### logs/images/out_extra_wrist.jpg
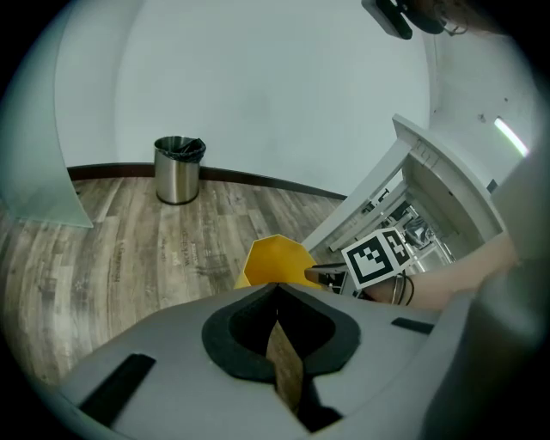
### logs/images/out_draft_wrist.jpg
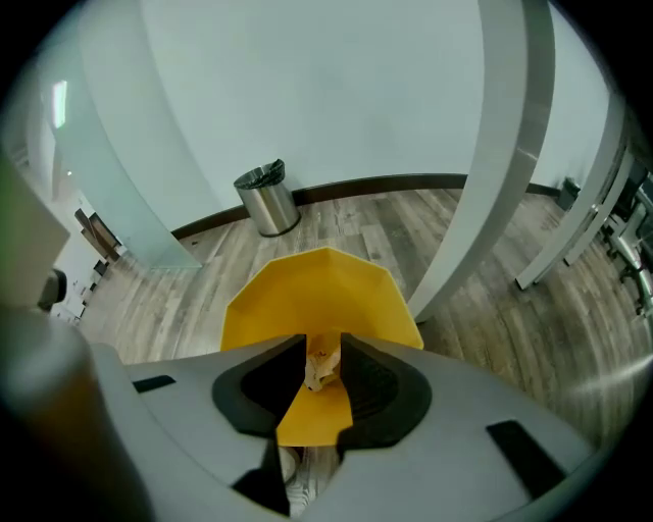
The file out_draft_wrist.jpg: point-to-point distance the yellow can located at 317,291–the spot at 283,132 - 30 inches.
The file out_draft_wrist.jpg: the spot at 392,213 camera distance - 28 inches.
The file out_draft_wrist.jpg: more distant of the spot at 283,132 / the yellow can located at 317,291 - The spot at 283,132.
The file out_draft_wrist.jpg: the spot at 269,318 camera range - 9 inches.
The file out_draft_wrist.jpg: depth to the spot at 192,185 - 29 inches.
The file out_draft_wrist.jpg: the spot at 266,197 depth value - 24 inches.
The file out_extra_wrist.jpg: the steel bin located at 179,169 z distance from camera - 19 inches.
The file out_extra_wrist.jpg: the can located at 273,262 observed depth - 18 inches.
